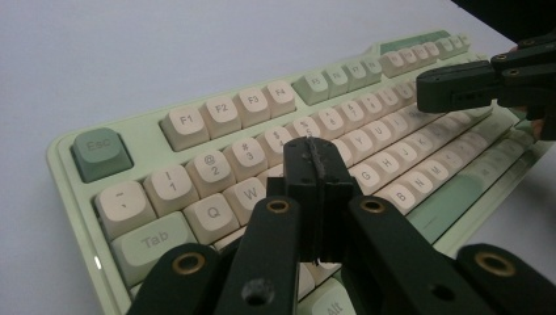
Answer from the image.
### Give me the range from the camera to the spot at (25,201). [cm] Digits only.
13.2

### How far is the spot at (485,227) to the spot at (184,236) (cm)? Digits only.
19.9

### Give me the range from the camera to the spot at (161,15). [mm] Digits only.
245

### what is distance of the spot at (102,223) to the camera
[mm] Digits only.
109

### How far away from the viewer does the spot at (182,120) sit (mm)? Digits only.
133

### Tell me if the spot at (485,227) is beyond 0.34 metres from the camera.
Nope

